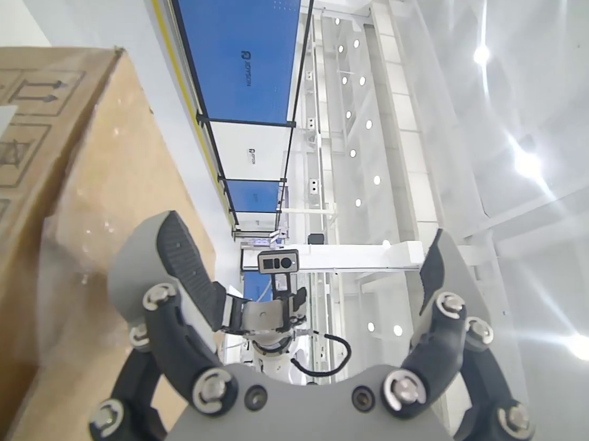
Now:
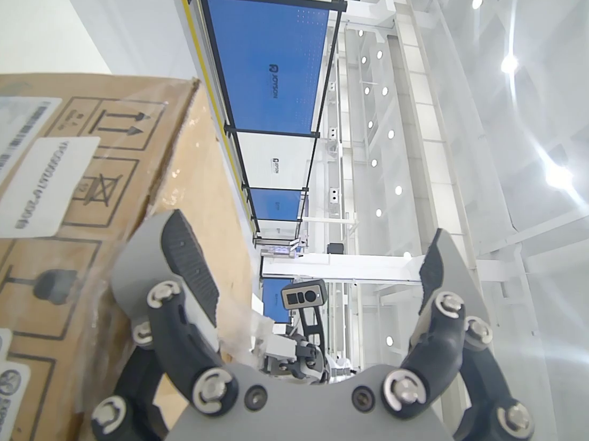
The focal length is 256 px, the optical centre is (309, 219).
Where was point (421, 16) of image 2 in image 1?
[397, 6]
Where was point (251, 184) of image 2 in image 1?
[227, 175]
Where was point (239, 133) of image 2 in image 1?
[213, 123]
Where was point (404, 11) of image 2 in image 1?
[380, 0]
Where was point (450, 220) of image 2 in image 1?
[426, 208]
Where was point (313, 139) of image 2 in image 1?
[289, 128]
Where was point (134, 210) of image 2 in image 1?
[43, 171]
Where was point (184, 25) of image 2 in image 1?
[150, 9]
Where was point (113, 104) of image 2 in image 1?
[34, 74]
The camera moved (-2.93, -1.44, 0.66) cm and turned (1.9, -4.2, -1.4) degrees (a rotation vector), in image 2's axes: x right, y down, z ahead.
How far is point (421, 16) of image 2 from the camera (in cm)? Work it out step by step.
Match in image 1: (397, 6)
Lens distortion: too large to triangulate
Estimated depth ~ 609.0 cm
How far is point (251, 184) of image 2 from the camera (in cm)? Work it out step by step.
Match in image 1: (227, 175)
Lens distortion: small
Without the rotation = (227, 175) rotated by (-1.9, 4.2, 1.4) degrees = (249, 183)
Disparity in x = 249 - 251 = -2 px, too small to triangulate
Estimated depth ~ 437.7 cm
